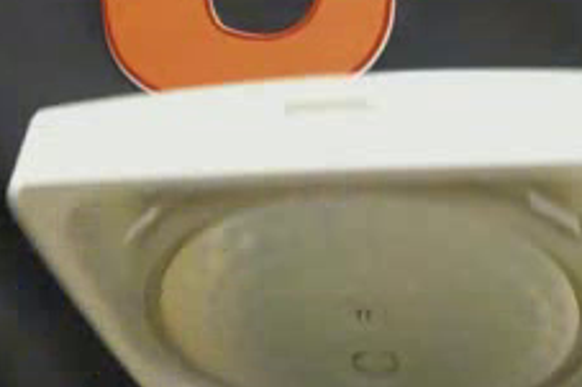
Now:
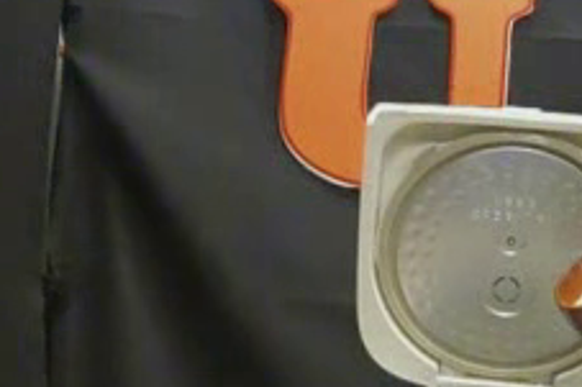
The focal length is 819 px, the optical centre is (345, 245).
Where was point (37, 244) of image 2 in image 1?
out of view
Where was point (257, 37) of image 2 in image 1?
out of view
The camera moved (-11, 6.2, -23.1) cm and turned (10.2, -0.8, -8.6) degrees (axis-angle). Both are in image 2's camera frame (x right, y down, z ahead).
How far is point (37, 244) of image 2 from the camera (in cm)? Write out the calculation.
Match in image 1: out of view, so can't triangulate
Estimated depth ≈ 99.6 cm
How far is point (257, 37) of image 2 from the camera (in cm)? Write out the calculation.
Match in image 1: out of view, so can't triangulate
Estimated depth ≈ 102.1 cm
